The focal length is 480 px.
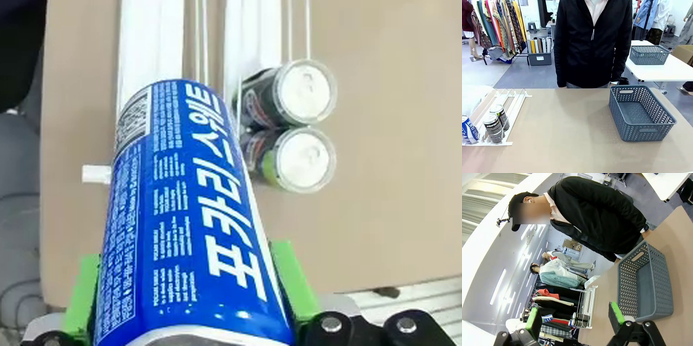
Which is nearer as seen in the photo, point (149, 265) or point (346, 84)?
point (149, 265)

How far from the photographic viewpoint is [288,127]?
42.8 centimetres

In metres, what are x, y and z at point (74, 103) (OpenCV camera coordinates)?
(-0.163, -0.072, 0.483)

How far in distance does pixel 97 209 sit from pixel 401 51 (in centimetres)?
42.4

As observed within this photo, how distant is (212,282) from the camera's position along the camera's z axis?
0.351 feet

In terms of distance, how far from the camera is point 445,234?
62.6 centimetres

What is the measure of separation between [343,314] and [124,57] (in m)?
0.434

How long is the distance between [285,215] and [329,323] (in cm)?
45.4

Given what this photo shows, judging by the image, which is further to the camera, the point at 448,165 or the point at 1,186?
the point at 1,186

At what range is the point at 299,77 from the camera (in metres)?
0.396

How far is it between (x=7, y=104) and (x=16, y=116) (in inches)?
11.42

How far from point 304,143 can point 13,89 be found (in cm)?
85.6

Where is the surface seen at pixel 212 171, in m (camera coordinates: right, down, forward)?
(-0.006, 0.000, 0.145)

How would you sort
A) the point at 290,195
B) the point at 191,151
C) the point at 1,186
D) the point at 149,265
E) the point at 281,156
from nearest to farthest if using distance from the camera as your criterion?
the point at 149,265 < the point at 191,151 < the point at 281,156 < the point at 290,195 < the point at 1,186

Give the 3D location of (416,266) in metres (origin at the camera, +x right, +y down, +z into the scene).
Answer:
(0.249, 0.127, 0.614)

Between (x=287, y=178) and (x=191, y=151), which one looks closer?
(x=191, y=151)

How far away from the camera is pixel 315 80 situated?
39.9 cm

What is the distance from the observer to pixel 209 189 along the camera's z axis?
0.136 m

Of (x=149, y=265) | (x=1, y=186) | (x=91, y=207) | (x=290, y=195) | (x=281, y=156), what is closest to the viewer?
(x=149, y=265)

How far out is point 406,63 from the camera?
596 mm

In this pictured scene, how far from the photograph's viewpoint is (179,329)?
0.317ft

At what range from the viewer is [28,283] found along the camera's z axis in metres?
1.326

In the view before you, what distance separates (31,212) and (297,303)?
53.24 inches
